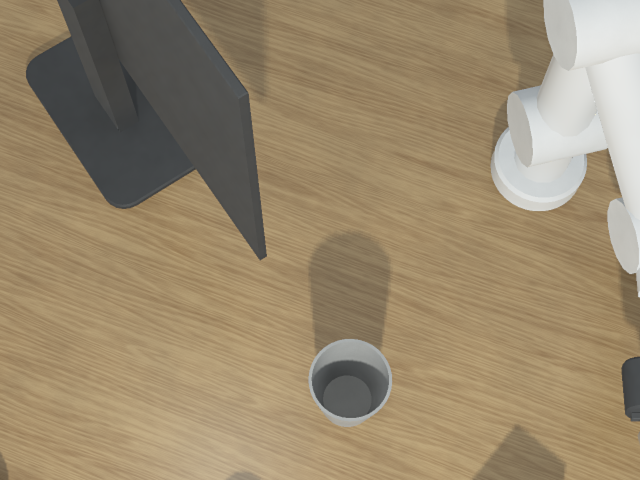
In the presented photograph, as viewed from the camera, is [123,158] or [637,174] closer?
[637,174]

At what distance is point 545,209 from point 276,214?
29.7cm

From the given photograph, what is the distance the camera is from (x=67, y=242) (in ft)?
4.14

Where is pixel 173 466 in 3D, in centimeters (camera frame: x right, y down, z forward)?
(-15.1, 23.3, 118.4)

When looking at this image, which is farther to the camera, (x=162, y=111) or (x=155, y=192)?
(x=155, y=192)

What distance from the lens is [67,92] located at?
4.299 ft

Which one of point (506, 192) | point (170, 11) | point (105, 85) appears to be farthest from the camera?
point (506, 192)

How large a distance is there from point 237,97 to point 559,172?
559mm

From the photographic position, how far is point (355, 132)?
1.31 m

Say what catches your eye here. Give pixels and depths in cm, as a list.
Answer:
- monitor [132, 128]: 129.6 cm

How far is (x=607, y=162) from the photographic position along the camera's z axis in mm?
1299

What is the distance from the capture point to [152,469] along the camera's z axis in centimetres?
118.2

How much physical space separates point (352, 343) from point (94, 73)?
0.38 meters

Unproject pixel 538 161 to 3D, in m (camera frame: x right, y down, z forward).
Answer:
(0.219, -0.079, 1.155)

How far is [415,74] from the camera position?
1.33m

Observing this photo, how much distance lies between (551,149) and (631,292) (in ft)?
0.69

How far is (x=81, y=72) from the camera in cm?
131.9

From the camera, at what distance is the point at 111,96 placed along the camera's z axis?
1.22 m
